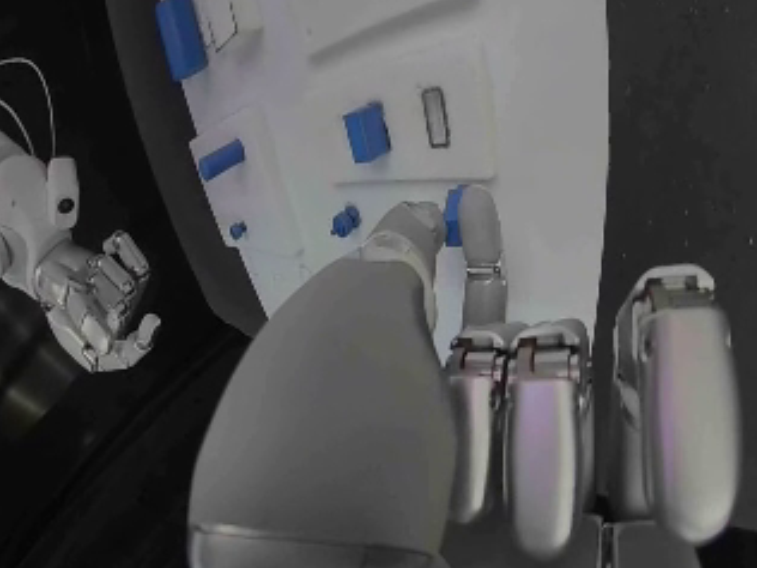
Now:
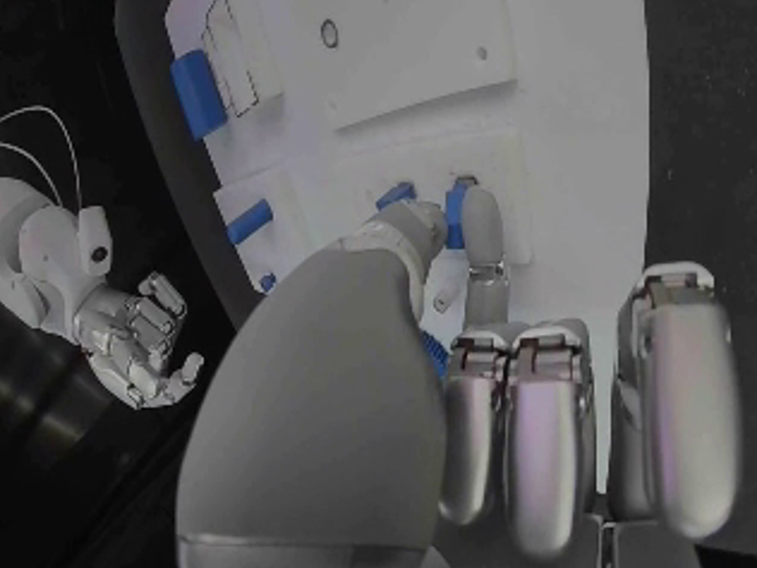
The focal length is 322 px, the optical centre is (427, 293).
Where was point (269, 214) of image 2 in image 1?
[241, 154]
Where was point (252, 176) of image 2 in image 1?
[228, 117]
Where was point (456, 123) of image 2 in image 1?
[424, 41]
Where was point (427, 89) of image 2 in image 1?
[397, 7]
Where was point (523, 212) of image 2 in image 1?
[486, 125]
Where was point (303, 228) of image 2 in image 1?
[274, 167]
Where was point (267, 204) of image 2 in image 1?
[240, 144]
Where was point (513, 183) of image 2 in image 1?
[477, 94]
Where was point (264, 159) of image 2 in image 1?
[240, 96]
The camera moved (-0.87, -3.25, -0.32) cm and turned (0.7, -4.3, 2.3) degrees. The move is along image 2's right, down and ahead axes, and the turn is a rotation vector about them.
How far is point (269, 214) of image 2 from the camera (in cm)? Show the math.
Match in image 1: (241, 154)
Lens distortion: too large to triangulate
Depth ≈ 23.7 cm
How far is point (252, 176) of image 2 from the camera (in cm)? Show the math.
Match in image 1: (228, 117)
Lens distortion: too large to triangulate
Depth ≈ 23.8 cm
